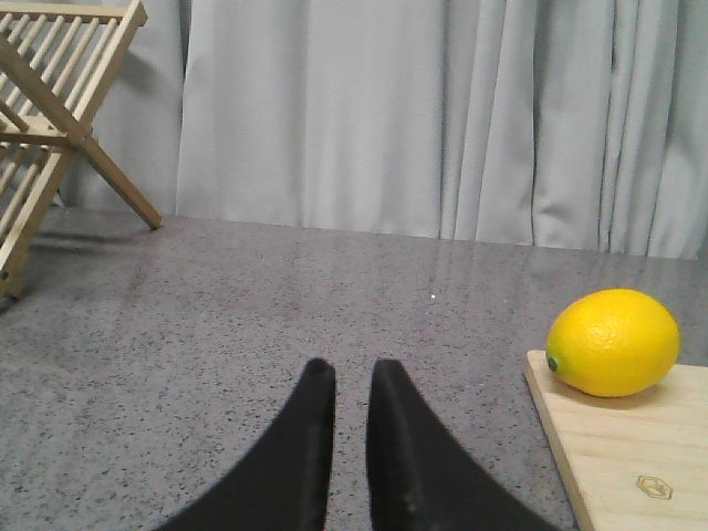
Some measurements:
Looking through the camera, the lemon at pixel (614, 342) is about 13.2 inches away.
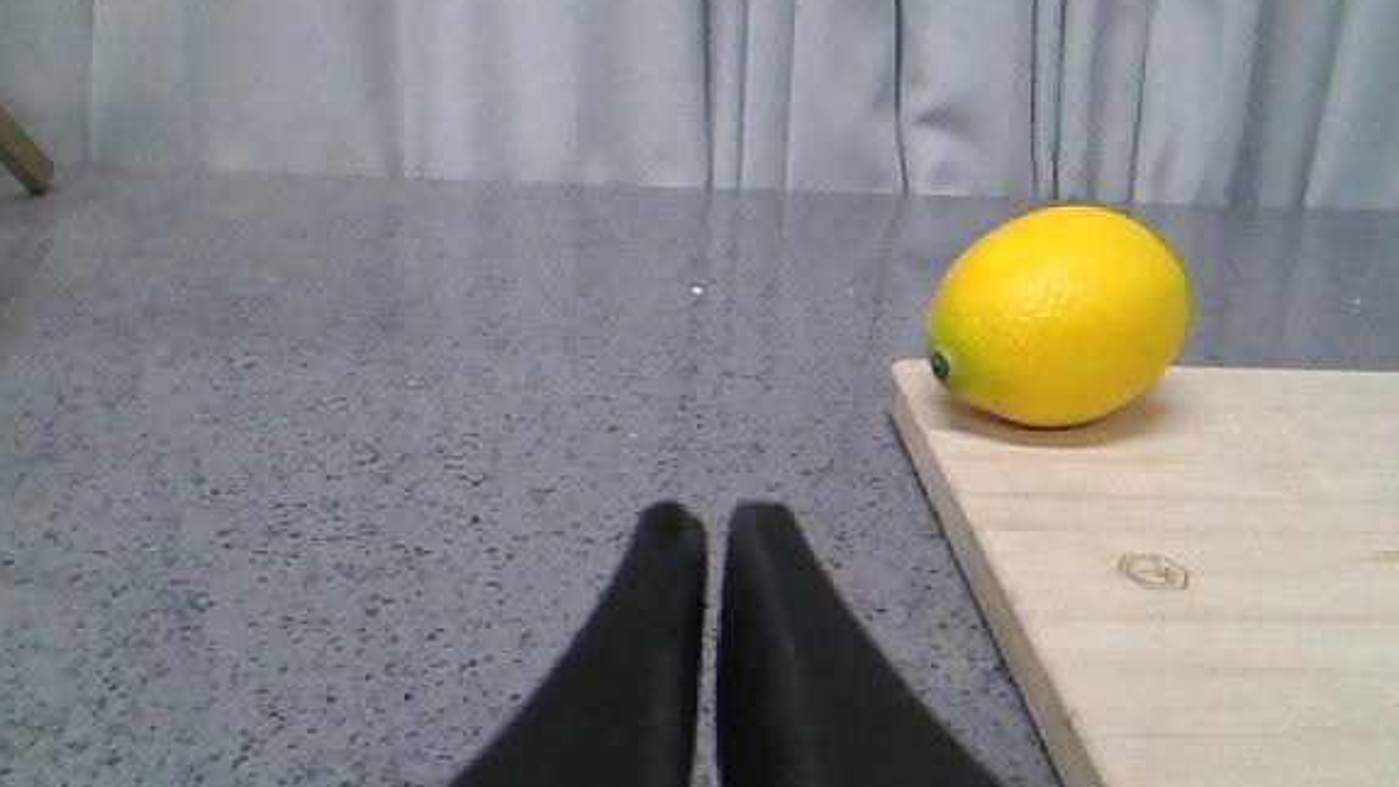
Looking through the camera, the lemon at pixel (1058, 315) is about 13.8 inches away.
